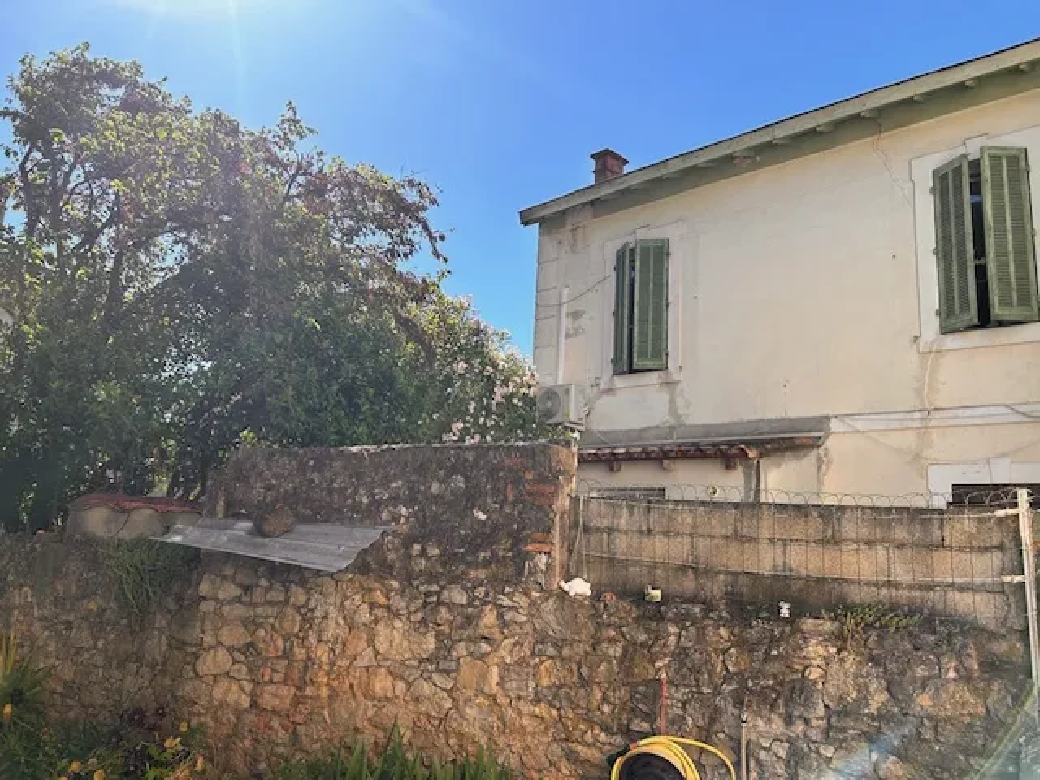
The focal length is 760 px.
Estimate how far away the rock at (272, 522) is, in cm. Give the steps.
Edges: (253, 520), (296, 520)
True size ~ 31.5 cm
Size in pixels = 296 - 253 = 43 px
Depth = focal length * true size / size in pixels = 760 * 31.5 / 43 = 556.7 cm
